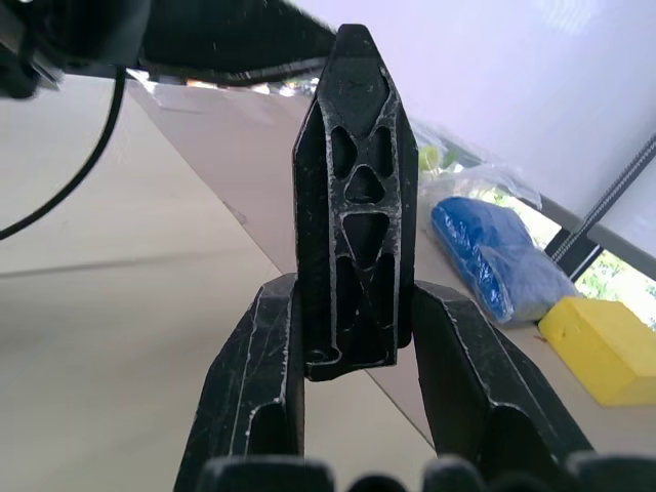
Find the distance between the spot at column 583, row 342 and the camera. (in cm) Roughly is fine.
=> It's 38 cm away.
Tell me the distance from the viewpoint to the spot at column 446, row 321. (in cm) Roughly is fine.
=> The depth is 7 cm.
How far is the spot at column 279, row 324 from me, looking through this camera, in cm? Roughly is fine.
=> It's roughly 7 cm from the lens.
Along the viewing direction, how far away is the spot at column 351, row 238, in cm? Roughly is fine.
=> 9 cm or so.
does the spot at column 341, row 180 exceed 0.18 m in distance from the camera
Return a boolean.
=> false
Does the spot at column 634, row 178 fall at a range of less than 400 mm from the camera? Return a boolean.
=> false
